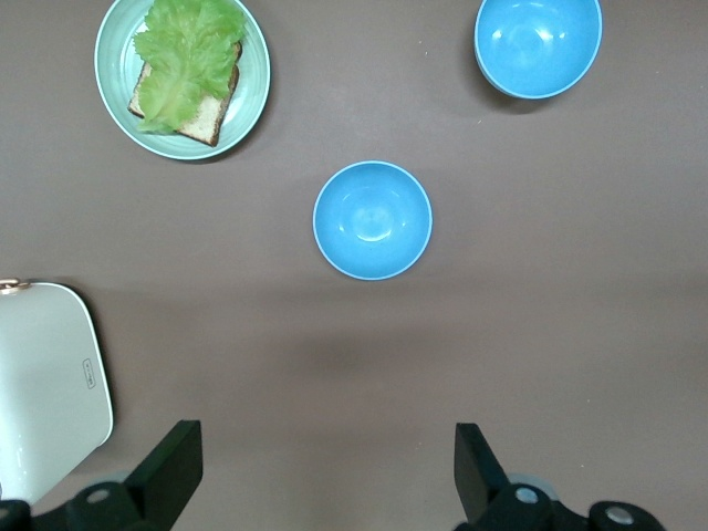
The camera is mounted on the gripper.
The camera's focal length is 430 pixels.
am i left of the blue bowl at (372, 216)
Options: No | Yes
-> Yes
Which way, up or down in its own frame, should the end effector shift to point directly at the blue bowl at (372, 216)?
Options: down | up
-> up
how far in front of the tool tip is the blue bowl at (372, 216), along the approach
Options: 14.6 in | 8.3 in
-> 14.6 in
